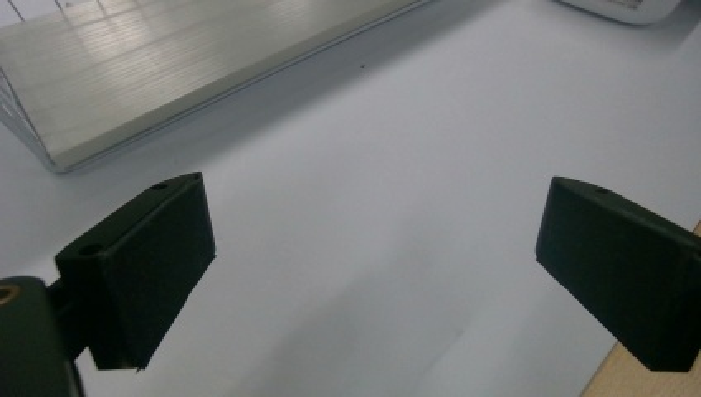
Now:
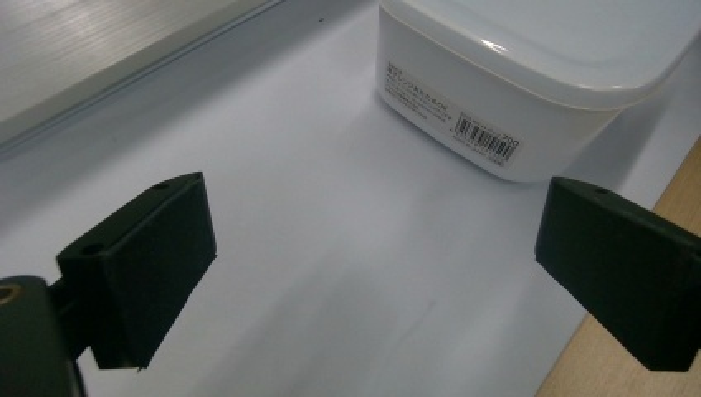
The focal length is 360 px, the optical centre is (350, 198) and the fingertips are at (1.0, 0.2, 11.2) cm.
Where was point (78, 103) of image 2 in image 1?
[147, 128]
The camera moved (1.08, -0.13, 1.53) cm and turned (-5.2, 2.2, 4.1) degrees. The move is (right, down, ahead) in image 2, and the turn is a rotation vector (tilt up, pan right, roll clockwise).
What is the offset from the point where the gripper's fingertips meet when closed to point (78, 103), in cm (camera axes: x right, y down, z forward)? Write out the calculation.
Same point in image 1: (147, 128)
Lens distortion: small
With the camera's turn undone = (147, 128) rotated by (5.2, -2.2, -4.1) degrees = (118, 107)
Disparity in x = 118 - 78 = 40 px
Pixels from centre = 118 - 350 = -232 px
Depth = (focal length · move right - pixels from centre · move ahead) / disparity = (360 · 1.08 - (-232) · 1.53) / 40 = (388.8 - (-354.96)) / 40 = 743.76 / 40 = 18.6 cm
Right of the camera ≈ -14.2 cm
Down from the camera ≈ -5.0 cm
From the fingertips = (right, down, depth) - fingertips = (-14.2, -5.0, 18.6) - (1.0, 0.2, 11.2) = (-15.2, -5.2, 7.4) cm
Would closing now pinch that exact spot? no
